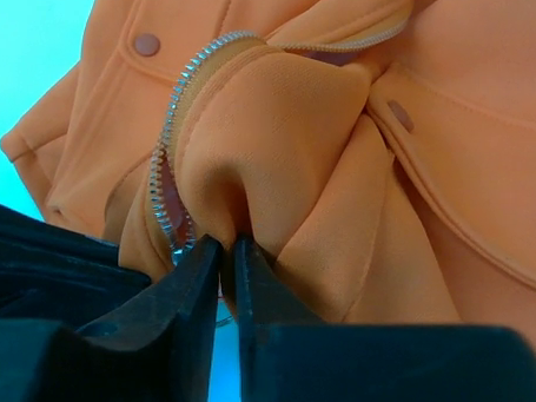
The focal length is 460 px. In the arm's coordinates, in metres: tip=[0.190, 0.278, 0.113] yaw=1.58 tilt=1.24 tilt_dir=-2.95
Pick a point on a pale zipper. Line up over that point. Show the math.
Pale zipper: at (180, 239)
Spot straight below the gripper: (226, 245)
Gap right in the picture ~ -0.014 m
Gap up in the picture ~ 0.002 m
Picture right, in the arm's axes = (cos(yaw), sin(yaw)) = (cos(1.58), sin(1.58)) = (-0.009, 1.000)
Picture up, in the arm's axes = (-sin(yaw), cos(yaw)) = (-1.000, -0.009)
Move = gap right * picture right + gap up * picture up = -0.014 * (-0.009, 1.000) + 0.002 * (-1.000, -0.009) = (-0.002, -0.014) m
Target = tip + move = (0.190, 0.278) + (-0.002, -0.014) = (0.188, 0.264) m
Length of the move = sqrt((-0.002)**2 + (-0.014)**2) = 0.014 m
Lined up already (within 0.02 m)? 0.014 < 0.02, so yes
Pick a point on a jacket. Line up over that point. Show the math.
Jacket: at (418, 180)
Spot straight below the gripper: (226, 245)
Gap right in the picture ~ 0.054 m
Gap up in the picture ~ 0.031 m
Picture right, in the arm's axes = (cos(yaw), sin(yaw)) = (cos(1.58), sin(1.58)) = (-0.009, 1.000)
Picture up, in the arm's axes = (-sin(yaw), cos(yaw)) = (-1.000, -0.009)
Move = gap right * picture right + gap up * picture up = 0.054 * (-0.009, 1.000) + 0.031 * (-1.000, -0.009) = (-0.031, 0.054) m
Target = tip + move = (0.190, 0.278) + (-0.031, 0.054) = (0.159, 0.332) m
Length of the move = sqrt((-0.031)**2 + 0.054**2) = 0.062 m
Lined up already (within 0.02 m)? 0.062 >= 0.02, so no
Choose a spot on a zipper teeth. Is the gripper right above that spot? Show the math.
Zipper teeth: at (159, 157)
Spot straight below the gripper: (226, 245)
Gap right in the picture ~ -0.014 m
Gap up in the picture ~ 0.027 m
Picture right, in the arm's axes = (cos(yaw), sin(yaw)) = (cos(1.58), sin(1.58)) = (-0.009, 1.000)
Picture up, in the arm's axes = (-sin(yaw), cos(yaw)) = (-1.000, -0.009)
Move = gap right * picture right + gap up * picture up = -0.014 * (-0.009, 1.000) + 0.027 * (-1.000, -0.009) = (-0.027, -0.014) m
Target = tip + move = (0.190, 0.278) + (-0.027, -0.014) = (0.163, 0.264) m
Length of the move = sqrt((-0.027)**2 + (-0.014)**2) = 0.030 m
Lined up (within 0.02 m)? 0.030 >= 0.02, so no
